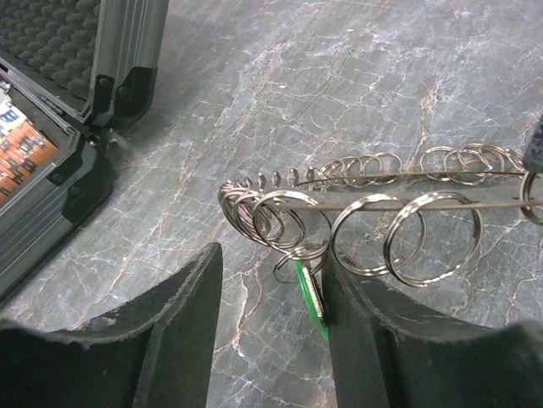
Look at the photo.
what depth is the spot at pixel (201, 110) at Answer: It's about 11.9 in away.
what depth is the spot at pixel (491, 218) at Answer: It's about 6.9 in away.
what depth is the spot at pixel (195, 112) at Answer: It's about 12.0 in away.
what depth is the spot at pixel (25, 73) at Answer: It's about 12.9 in away.
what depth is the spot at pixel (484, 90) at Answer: It's about 8.5 in away.
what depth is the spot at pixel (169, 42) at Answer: It's about 15.1 in away.
